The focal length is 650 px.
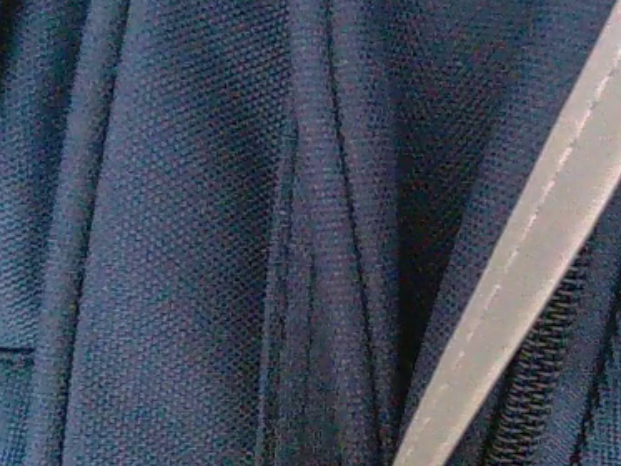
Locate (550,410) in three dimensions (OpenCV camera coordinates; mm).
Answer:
(33, 25, 87)

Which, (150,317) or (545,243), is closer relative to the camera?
(545,243)

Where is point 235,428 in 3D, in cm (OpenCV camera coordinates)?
(-1.1, 3.0, 9.9)

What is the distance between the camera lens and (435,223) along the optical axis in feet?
0.296

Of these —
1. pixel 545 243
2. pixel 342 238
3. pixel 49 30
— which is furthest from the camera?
pixel 49 30

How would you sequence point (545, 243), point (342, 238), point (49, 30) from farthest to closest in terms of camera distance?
point (49, 30), point (342, 238), point (545, 243)

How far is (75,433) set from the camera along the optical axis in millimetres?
99

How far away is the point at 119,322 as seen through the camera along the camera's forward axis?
9.7 cm

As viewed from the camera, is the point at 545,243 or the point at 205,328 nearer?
the point at 545,243

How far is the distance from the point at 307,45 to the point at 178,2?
21 millimetres

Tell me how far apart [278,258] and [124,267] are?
0.073ft

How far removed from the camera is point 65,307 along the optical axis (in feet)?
0.331

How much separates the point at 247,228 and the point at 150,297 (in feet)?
0.056

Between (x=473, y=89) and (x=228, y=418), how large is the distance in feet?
0.197

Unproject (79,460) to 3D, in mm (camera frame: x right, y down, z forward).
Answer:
(-35, 34, 99)

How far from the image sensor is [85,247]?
100 mm

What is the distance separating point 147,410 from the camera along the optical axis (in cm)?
9.8

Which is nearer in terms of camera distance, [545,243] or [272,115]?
[545,243]

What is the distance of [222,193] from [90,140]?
0.021 meters

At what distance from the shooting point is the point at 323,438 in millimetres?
94

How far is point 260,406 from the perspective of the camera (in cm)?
9.8

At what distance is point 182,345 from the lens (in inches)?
3.82

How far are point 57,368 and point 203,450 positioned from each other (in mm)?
25
